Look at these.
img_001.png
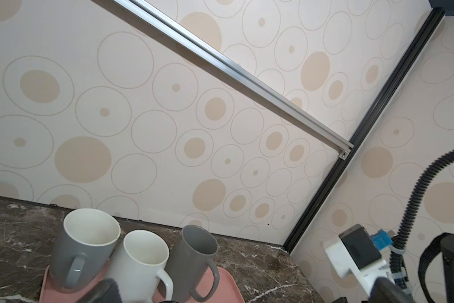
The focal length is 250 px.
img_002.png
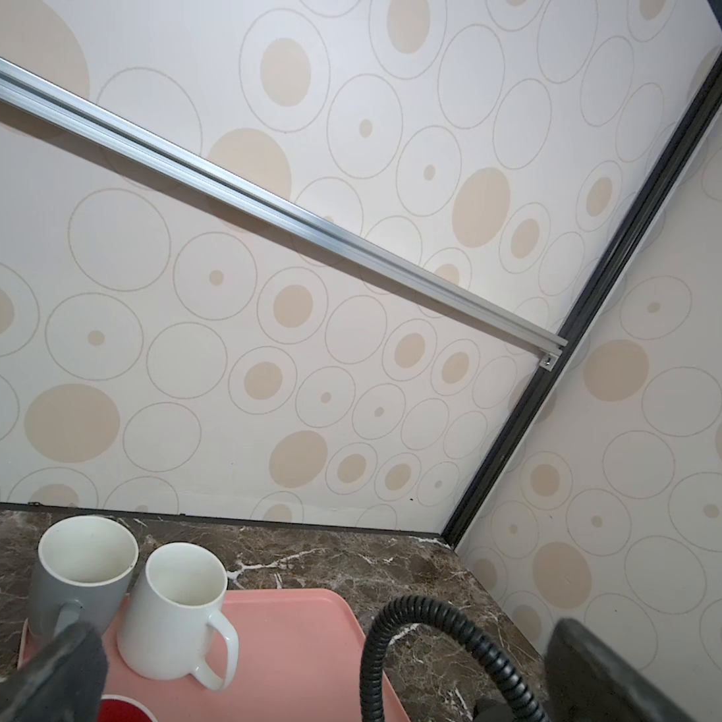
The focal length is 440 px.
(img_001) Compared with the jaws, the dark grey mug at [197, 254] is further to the left in the image.
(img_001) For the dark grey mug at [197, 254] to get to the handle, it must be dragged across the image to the left.
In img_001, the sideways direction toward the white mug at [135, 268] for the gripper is left.
